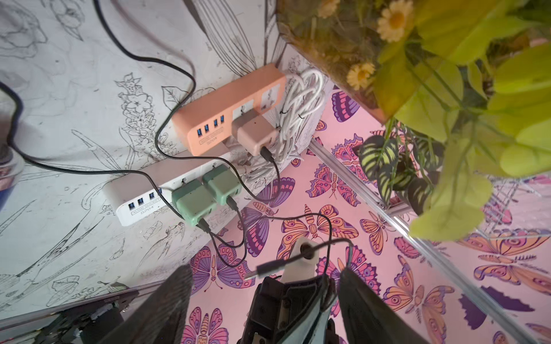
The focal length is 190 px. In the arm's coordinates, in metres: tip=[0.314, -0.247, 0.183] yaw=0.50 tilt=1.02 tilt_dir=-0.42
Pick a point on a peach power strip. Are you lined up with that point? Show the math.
Peach power strip: at (215, 115)
Going straight down, the gripper lands at: (95, 71)
Gap right in the picture ≈ 0.059 m
Gap up in the picture ≈ -0.076 m
Picture right, in the arm's axes = (cos(yaw), sin(yaw)) = (cos(0.50), sin(0.50)) = (0.878, 0.479)
Picture up, in the arm's axes = (-sin(yaw), cos(yaw)) = (-0.479, 0.878)
Move = gap right × picture right + gap up × picture up = 0.059 × (0.878, 0.479) + (-0.076) × (-0.479, 0.878) = (0.088, -0.038) m
Target = tip + move = (0.314, -0.247) + (0.088, -0.038) = (0.402, -0.285) m
Distance to move = √(0.088² + (-0.038)²) = 0.096 m
Lined up (within 0.02 m)? 0.096 ≥ 0.02, so no
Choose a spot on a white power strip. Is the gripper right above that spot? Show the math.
White power strip: at (140, 193)
Going straight down, the gripper lands at: (95, 71)
Gap right in the picture ≈ -0.053 m (measured parallel to the ground, though from here the point appears right of the landing spot)
Gap up in the picture ≈ -0.100 m
Picture right, in the arm's axes = (cos(yaw), sin(yaw)) = (cos(0.50), sin(0.50)) = (0.878, 0.479)
Picture up, in the arm's axes = (-sin(yaw), cos(yaw)) = (-0.479, 0.878)
Move = gap right × picture right + gap up × picture up = -0.053 × (0.878, 0.479) + (-0.100) × (-0.479, 0.878) = (0.001, -0.113) m
Target = tip + move = (0.314, -0.247) + (0.001, -0.113) = (0.315, -0.360) m
Distance to move = √(0.001² + (-0.113)²) = 0.113 m
Lined up (within 0.02 m)? 0.113 ≥ 0.02, so no
